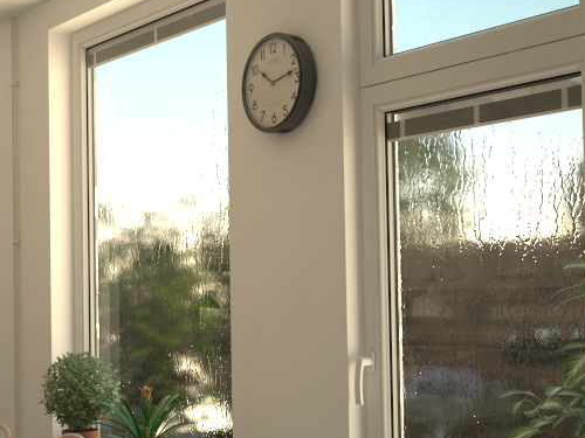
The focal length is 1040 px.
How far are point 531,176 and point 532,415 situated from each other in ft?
2.82

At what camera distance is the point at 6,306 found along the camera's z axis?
5702mm

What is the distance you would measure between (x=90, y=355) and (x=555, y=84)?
305 cm

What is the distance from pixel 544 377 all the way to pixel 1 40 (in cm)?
392

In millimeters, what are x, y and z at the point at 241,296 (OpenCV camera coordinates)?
(-200, 303, 4058)

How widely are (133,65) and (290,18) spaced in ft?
4.62

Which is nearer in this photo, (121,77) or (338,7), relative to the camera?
(338,7)

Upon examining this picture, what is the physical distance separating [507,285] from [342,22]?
3.65 feet

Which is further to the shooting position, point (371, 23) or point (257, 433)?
point (257, 433)

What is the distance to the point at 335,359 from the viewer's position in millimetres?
3636

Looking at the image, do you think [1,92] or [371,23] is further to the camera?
[1,92]

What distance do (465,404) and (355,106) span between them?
1.11 m

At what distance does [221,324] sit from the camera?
4.45 meters

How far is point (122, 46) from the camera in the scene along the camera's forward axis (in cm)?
516

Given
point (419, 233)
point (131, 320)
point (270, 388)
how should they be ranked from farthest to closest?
point (131, 320), point (270, 388), point (419, 233)

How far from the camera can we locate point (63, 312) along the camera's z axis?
5.34 m

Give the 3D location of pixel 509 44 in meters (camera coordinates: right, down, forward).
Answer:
(0.66, -0.53, 3.21)

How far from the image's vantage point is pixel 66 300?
17.6ft

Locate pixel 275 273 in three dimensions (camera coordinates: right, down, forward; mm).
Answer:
(-65, 208, 3904)

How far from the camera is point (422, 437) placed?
3.47 metres

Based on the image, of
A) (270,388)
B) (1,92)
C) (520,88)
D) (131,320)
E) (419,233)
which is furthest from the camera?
(1,92)

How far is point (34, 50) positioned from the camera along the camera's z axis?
217 inches

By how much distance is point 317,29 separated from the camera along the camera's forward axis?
377cm
